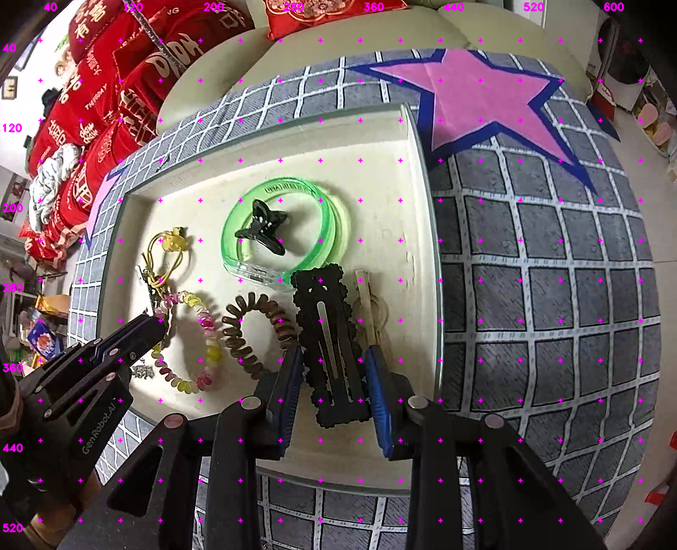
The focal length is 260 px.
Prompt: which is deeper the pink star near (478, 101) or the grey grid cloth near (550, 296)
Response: the pink star

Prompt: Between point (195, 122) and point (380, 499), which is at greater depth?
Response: point (195, 122)

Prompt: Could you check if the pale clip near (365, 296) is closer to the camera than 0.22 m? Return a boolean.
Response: true

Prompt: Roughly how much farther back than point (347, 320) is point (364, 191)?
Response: around 0.030 m

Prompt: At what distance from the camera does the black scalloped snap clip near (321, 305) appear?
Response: around 0.131 m

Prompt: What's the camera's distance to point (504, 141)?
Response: around 0.137 m

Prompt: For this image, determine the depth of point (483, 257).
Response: around 0.129 m

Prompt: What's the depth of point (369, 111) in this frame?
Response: around 0.134 m

